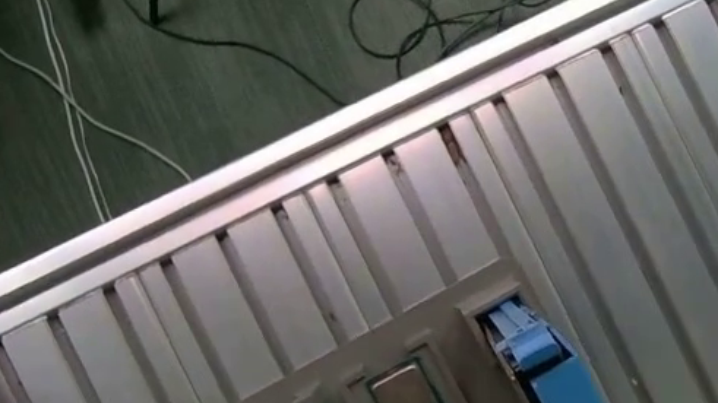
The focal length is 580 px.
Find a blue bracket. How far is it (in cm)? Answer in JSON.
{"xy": [530, 343], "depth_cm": 21.9}
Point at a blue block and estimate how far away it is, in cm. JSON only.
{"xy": [569, 396], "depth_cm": 21.7}
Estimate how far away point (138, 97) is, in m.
1.21
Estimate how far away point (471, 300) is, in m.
0.36
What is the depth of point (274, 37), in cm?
122.4
